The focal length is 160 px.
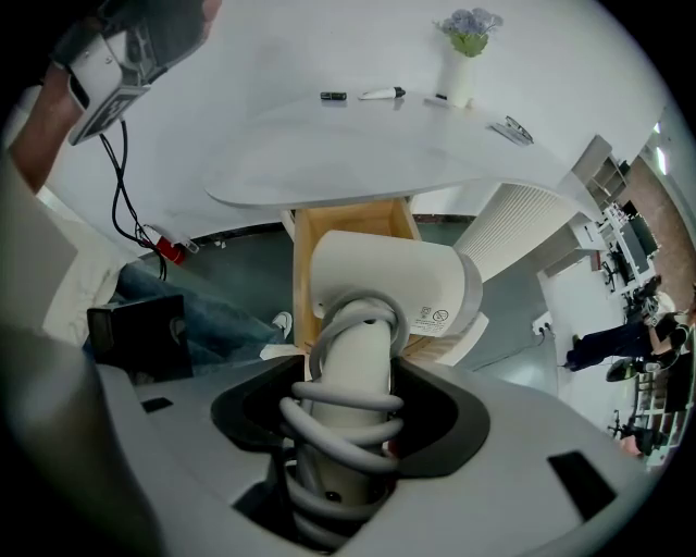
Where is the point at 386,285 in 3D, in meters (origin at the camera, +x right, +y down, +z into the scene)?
(0.025, 0.005, 0.101)

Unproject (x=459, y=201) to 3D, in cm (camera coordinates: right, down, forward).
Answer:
(71.2, -48.1, 86.7)

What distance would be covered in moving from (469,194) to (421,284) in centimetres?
111.6

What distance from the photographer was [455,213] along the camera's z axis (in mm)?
972

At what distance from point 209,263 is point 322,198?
5.078 ft

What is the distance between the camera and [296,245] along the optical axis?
0.907ft

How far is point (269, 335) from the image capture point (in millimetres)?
604

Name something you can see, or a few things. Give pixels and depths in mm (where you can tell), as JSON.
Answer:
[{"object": "open drawer", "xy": [301, 234], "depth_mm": 288}, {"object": "cord", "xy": [338, 431]}, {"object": "dryer", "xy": [380, 287]}]

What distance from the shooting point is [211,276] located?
1.12 m

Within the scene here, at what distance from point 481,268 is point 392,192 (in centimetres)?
82.4

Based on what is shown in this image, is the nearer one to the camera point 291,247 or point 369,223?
point 369,223

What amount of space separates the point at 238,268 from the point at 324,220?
107.1 cm

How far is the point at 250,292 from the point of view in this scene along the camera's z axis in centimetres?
103.6

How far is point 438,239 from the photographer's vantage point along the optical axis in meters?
1.01

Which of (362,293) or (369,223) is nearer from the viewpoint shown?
(362,293)

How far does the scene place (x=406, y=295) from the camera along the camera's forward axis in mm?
101

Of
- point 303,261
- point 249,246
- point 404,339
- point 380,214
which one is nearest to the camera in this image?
point 404,339

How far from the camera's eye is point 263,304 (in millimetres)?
995
